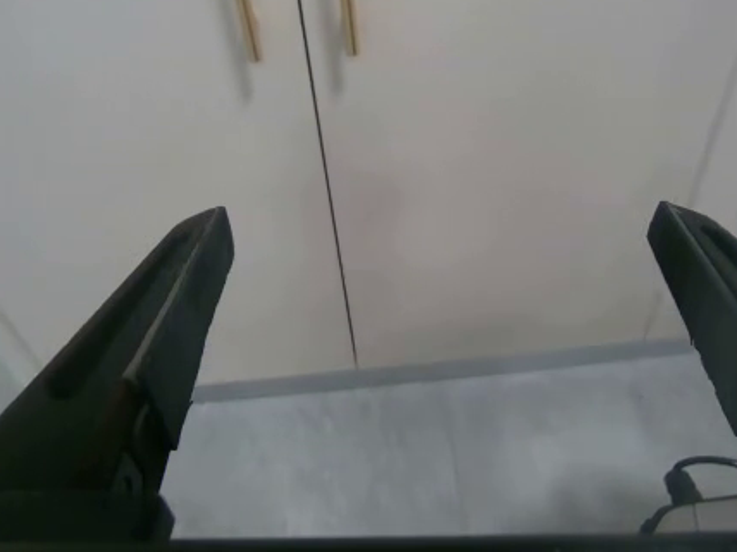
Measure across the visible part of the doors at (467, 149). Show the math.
Real span: about 40.2 cm
Opposite edges: (333, 149), (701, 149)
Apparent span = 701 - 333 = 368 px
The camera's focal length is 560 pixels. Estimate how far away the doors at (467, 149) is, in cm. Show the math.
Depth = focal length * real span / apparent span = 560 * 40.2 / 368 = 61.2 cm
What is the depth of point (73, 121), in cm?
50.7
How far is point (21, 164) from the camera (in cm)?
52.7
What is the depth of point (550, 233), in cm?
66.8
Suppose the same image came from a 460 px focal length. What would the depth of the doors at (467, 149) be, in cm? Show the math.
Depth = focal length * real span / apparent span = 460 * 40.2 / 368 = 50.2 cm
